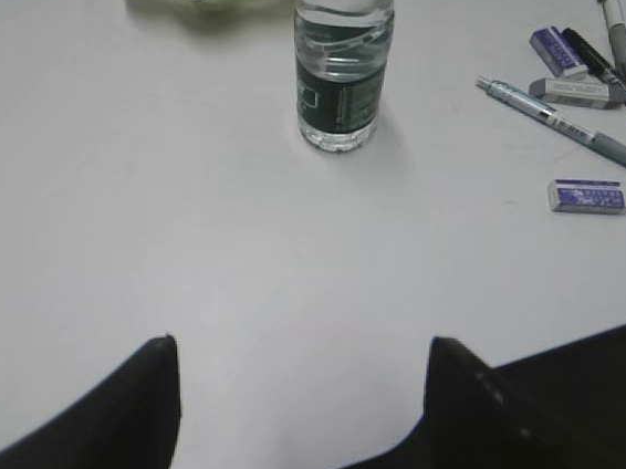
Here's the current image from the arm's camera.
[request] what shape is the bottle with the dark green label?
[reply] it's roughly cylindrical.
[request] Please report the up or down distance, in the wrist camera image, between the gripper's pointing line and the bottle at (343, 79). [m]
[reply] 0.039 m up.
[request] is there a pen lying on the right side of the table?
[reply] yes, there's a pen over on the right.
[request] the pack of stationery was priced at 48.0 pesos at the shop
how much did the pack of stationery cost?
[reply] 48.0 pesos
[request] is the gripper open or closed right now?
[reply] it's open, with a wide gap between the two dark fingers.
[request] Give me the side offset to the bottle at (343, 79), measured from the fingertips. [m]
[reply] 0.029 m to the right.
